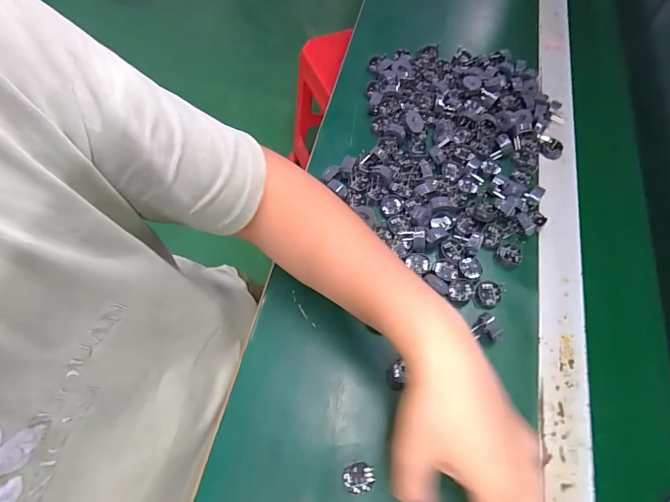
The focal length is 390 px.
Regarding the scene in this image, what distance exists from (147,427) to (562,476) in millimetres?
375

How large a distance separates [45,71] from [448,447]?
321 mm

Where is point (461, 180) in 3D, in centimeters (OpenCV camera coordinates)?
(15.9, -8.8, 48.9)

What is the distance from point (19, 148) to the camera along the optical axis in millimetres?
204

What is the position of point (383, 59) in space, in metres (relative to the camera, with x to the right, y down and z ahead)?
(0.071, -0.278, 0.575)

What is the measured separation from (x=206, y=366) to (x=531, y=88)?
21.92 inches

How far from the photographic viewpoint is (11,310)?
214mm

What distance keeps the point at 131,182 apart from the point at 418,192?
0.315 m

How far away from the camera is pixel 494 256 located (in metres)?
0.448

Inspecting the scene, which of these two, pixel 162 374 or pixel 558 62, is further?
pixel 558 62

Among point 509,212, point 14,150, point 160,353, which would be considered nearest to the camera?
point 14,150

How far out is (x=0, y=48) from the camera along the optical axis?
191mm

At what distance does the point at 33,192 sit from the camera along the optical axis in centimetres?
21.3

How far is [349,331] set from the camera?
1.355ft

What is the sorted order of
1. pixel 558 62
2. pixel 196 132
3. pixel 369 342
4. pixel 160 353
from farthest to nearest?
pixel 558 62 > pixel 369 342 > pixel 160 353 > pixel 196 132

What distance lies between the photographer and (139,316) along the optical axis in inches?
11.87

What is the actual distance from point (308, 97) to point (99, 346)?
96.4 cm

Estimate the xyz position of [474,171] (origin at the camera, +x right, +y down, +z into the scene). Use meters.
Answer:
(0.178, -0.100, 0.494)

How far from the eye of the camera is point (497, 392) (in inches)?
10.66

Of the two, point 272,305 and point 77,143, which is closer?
point 77,143

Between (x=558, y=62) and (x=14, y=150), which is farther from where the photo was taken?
(x=558, y=62)

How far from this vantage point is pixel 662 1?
1028 mm

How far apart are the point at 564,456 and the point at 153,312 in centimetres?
38.7
